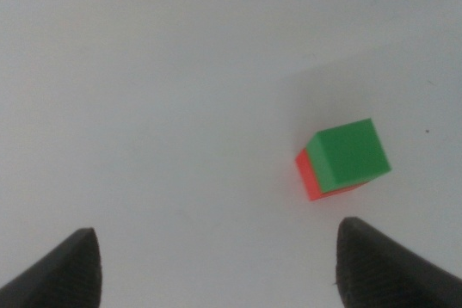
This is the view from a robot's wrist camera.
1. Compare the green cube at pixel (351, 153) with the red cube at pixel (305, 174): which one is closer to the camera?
the green cube
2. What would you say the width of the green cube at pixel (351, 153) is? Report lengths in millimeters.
61 mm
